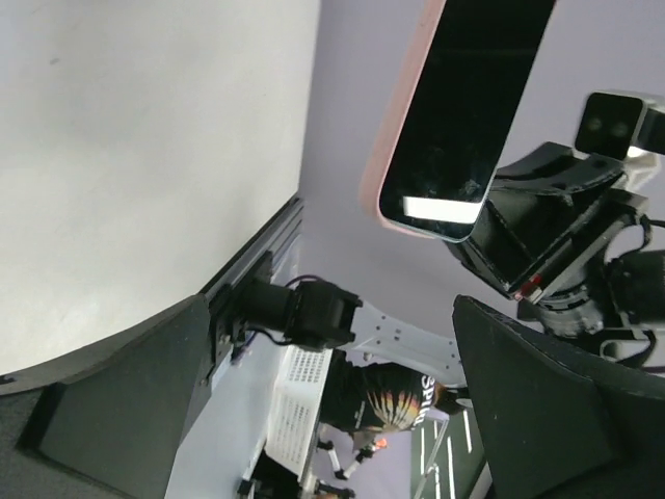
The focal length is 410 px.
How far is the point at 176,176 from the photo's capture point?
32.5cm

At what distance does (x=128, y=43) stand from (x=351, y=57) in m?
0.499

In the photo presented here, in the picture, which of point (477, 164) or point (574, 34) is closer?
point (477, 164)

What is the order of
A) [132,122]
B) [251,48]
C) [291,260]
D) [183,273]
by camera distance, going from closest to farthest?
[132,122] < [183,273] < [251,48] < [291,260]

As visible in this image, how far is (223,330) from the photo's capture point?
0.498 metres

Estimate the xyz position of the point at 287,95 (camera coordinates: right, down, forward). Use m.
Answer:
(-0.066, -0.221, 0.559)

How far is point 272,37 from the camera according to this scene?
45.9 centimetres

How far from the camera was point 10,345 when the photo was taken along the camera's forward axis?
204mm

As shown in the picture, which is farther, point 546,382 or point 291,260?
point 291,260

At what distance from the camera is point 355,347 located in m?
0.519

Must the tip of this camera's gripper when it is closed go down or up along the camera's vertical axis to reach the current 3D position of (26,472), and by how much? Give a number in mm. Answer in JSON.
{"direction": "down", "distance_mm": 17}

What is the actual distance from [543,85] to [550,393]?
27.12 inches

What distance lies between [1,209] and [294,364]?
807 millimetres

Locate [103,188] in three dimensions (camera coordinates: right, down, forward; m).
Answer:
(-0.141, -0.041, 0.246)

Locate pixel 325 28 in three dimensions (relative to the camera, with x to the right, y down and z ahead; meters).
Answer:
(-0.016, -0.366, 0.652)

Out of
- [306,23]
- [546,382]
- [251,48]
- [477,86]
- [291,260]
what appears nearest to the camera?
[546,382]

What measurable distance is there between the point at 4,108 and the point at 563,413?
230 mm

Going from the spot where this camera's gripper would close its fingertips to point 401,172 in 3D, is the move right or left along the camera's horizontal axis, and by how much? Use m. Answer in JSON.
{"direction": "right", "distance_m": 0.032}

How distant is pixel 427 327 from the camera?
2.944 ft

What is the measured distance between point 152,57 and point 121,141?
0.060 metres

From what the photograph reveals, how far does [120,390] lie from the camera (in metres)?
0.088

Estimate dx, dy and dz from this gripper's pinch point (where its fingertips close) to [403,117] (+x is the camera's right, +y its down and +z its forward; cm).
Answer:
(3.2, -7.9, 3.2)

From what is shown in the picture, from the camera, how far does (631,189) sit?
27.1cm

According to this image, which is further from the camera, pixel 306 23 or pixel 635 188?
pixel 306 23

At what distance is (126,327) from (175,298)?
0.070 m

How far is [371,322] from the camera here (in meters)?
0.535

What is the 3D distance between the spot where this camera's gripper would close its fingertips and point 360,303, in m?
0.388
